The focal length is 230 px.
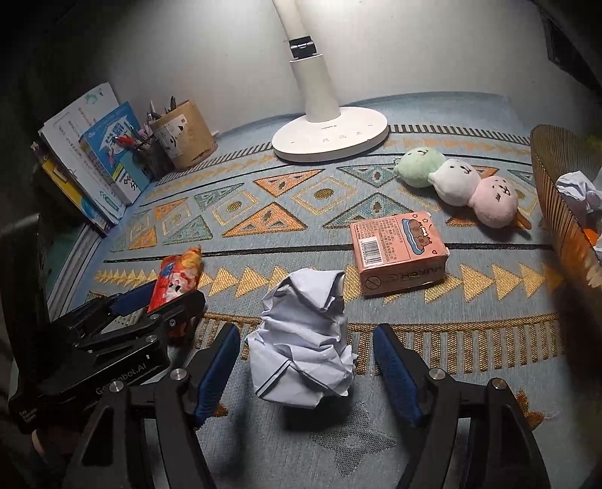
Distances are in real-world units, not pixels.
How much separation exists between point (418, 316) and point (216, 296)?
148mm

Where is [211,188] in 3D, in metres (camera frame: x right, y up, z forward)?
(-0.127, 0.107, 0.288)

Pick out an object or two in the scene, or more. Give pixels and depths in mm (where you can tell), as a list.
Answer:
- three-ball plush (455, 184): 138 mm
- pink box (398, 256): 128 mm
- crumpled white paper ball (304, 338): 93 mm
- woven basket (560, 210)

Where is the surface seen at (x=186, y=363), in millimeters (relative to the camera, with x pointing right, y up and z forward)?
(-89, -73, 148)

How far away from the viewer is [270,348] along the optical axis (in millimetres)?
94

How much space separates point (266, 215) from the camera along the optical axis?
214 mm

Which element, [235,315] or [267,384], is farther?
[235,315]

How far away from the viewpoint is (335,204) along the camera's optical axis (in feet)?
0.649

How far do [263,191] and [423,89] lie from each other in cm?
31.2

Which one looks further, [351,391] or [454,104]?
[454,104]

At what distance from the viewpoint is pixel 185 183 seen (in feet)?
1.105

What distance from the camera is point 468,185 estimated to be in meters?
0.135

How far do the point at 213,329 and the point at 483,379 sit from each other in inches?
7.16

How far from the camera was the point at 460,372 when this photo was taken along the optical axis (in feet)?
0.317

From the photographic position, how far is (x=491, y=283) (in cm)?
11.7

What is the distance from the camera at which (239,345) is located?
0.387 ft

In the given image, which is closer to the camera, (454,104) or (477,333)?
(477,333)

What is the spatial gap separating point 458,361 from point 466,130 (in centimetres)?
30.3
